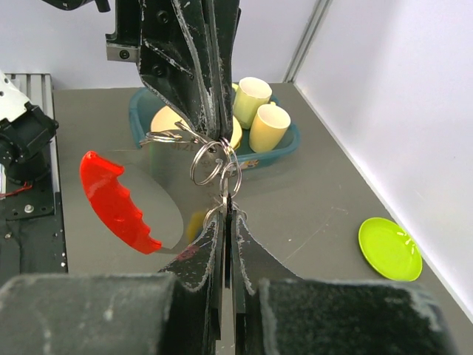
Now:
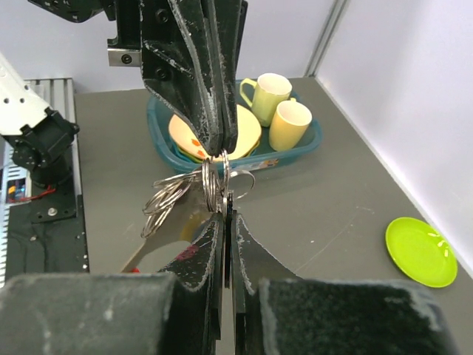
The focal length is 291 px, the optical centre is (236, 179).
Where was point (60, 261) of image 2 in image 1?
[36, 259]
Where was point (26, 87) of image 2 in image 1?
[6, 80]
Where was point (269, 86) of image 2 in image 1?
[250, 89]
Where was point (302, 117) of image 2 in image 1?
[281, 120]
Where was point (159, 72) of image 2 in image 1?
[156, 69]
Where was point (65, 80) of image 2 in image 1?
[43, 75]
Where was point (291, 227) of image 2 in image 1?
[270, 226]
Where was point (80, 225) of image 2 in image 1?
[59, 223]
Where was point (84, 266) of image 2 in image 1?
[62, 264]
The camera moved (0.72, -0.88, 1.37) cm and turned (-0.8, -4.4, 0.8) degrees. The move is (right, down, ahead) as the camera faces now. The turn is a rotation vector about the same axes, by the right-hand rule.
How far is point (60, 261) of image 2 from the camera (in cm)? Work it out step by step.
Same point in image 1: (36, 259)
Lens distortion: small
With the camera's turn undone = (36, 259) rotated by (0.8, 4.4, -0.8) degrees = (69, 253)
Parallax in x = 69 − 60 = 9 px, too small to triangulate
Depth by eye ≈ 46.4 cm
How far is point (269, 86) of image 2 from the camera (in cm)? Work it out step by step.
Same point in image 1: (250, 89)
Lens distortion: small
With the camera's turn undone = (250, 89) rotated by (0.8, 4.4, -0.8) degrees = (271, 84)
Parallax in x = 271 − 269 = 2 px, too small to triangulate
Depth by eye ≈ 67.1 cm
